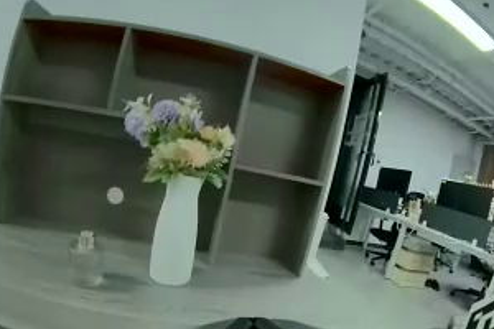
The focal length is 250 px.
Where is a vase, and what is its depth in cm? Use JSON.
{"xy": [177, 222], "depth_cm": 48.0}
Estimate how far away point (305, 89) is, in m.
0.692
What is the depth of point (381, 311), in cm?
191.2
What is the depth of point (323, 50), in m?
0.692
